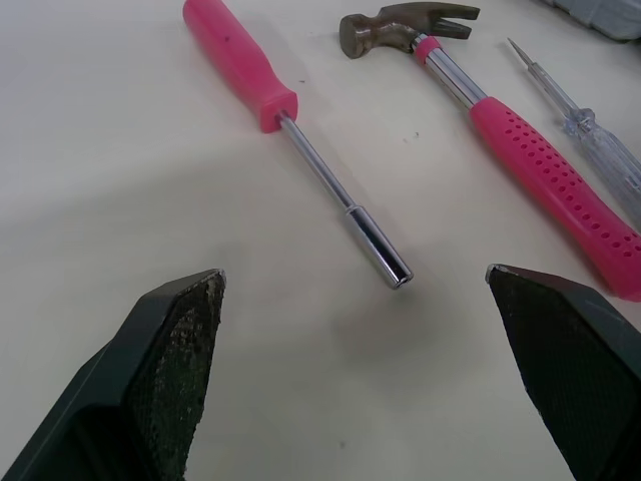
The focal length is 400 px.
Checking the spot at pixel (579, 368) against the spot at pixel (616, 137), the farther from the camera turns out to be the spot at pixel (616, 137).
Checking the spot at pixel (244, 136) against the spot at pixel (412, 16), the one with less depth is the spot at pixel (244, 136).
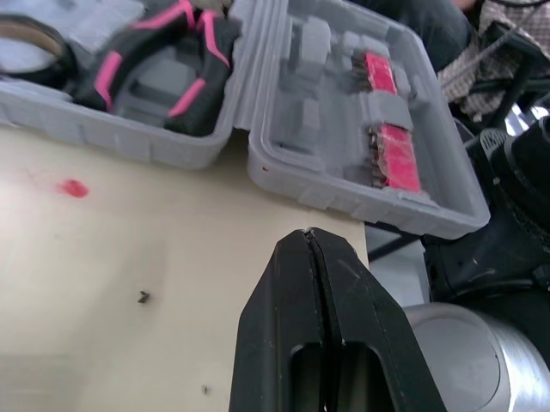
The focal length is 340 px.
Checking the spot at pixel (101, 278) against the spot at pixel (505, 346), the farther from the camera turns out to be the spot at pixel (505, 346).
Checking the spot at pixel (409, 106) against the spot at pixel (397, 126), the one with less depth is the spot at pixel (397, 126).
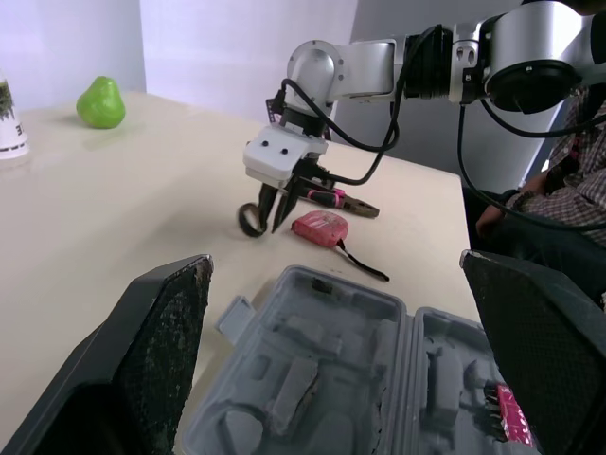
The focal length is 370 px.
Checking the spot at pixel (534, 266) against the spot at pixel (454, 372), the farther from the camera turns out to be the spot at pixel (454, 372).
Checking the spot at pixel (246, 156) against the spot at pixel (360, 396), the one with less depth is the spot at pixel (360, 396).
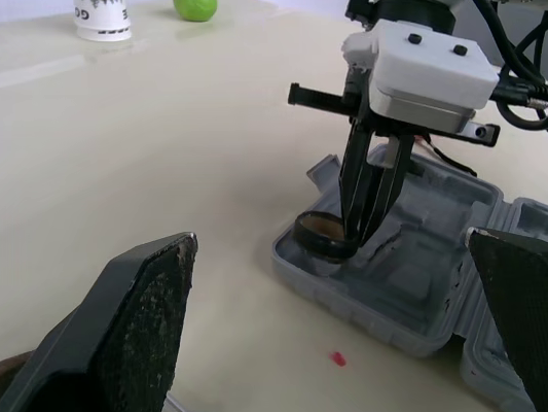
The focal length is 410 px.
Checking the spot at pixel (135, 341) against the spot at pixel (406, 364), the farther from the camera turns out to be the spot at pixel (406, 364).
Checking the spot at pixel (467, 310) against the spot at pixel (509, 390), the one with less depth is the spot at pixel (509, 390).
